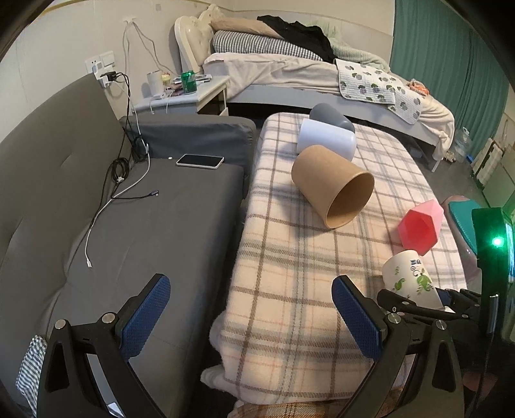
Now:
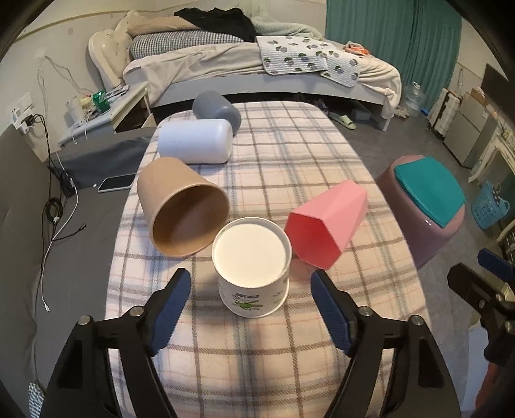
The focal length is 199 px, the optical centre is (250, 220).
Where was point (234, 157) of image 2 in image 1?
hidden
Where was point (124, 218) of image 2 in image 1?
[258, 186]
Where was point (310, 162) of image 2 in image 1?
[401, 182]
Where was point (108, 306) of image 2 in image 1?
[243, 262]
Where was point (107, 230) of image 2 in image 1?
[185, 201]
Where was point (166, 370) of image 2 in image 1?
[308, 326]
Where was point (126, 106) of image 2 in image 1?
[210, 93]
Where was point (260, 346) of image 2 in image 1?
hidden
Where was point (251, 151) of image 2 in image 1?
[361, 163]
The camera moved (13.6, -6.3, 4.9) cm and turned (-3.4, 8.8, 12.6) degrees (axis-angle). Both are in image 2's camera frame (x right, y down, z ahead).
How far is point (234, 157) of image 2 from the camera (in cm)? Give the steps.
In image 1: hidden, so can't triangulate
Depth ≈ 30.5 cm
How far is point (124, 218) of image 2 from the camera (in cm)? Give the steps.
In image 1: (258, 186)
Lens distortion: too large to triangulate
Depth ≈ 24.5 cm
